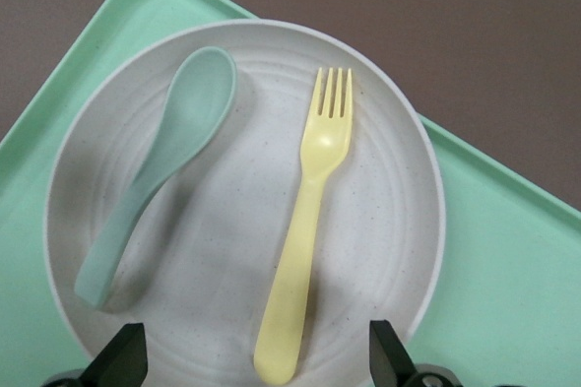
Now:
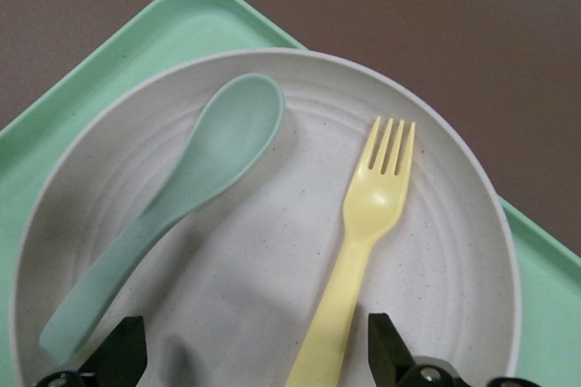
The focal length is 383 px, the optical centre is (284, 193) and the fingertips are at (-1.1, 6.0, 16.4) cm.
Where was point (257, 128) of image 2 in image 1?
[218, 95]
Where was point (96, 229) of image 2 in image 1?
[101, 200]
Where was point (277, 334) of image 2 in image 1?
[259, 262]
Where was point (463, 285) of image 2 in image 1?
[405, 202]
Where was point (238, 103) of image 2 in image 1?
[199, 76]
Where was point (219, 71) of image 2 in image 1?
[178, 49]
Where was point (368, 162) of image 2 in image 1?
[317, 109]
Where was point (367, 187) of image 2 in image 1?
[318, 131]
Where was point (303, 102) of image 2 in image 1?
[256, 65]
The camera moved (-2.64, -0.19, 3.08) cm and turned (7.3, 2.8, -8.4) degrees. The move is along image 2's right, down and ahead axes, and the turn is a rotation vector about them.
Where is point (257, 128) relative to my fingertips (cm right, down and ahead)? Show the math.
In image 1: (218, 95)
Lens distortion: small
With the camera's turn undone = (218, 95) rotated by (-7.3, -2.8, 8.4) degrees = (212, 135)
Parallax in x = 212 − 257 = -45 px
Pixels from centre = 212 − 284 = -72 px
Depth = (focal length × move right − pixels from centre × move ahead) / parallax = (383 × (-2.64) − (-72) × 3.08) / (-45) = (-1011.12 − (-221.76)) / (-45) = -789.36 / (-45) = 17.5 cm
Right of the camera = (x − centre x) × depth / focal length = (257 − 284) × 17.5 / 383 = -1.2 cm
Down from the camera = (y − centre y) × depth / focal length = (128 − 193) × 17.5 / 383 = -3.0 cm
From the fingertips = (right, down, depth) − fingertips = (-1.2, -3.0, 17.5) − (-1.1, 6.0, 16.4) = (-0.1, -9.0, 1.1) cm
If I closed now, would that point be between the fingertips? no
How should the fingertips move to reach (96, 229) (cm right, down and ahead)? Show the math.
In image 1: (101, 200)
Lens distortion: small
With the camera's turn undone = (101, 200) rotated by (-7.3, -2.8, 8.4) degrees = (74, 221)
Parallax in x = 74 − 96 = -22 px
Pixels from centre = 74 − 284 = -210 px
Depth = (focal length × move right − pixels from centre × move ahead) / parallax = (383 × (-2.64) − (-210) × 3.08) / (-22) = (-1011.12 − (-646.8)) / (-22) = -364.32 / (-22) = 16.6 cm
Right of the camera = (x − centre x) × depth / focal length = (96 − 284) × 16.6 / 383 = -8.1 cm
Down from the camera = (y − centre y) × depth / focal length = (229 − 193) × 16.6 / 383 = 1.6 cm
From the fingertips = (right, down, depth) − fingertips = (-8.1, 1.6, 16.6) − (-1.1, 6.0, 16.4) = (-7.0, -4.4, 0.2) cm
If I closed now, would that point be between the fingertips? no
